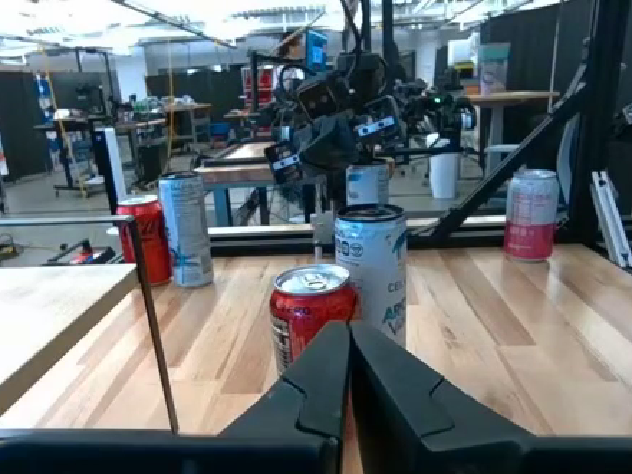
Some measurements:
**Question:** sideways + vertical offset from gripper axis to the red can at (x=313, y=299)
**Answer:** 8 mm to the left, 71 mm down

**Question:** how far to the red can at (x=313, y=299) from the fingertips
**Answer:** 194 mm

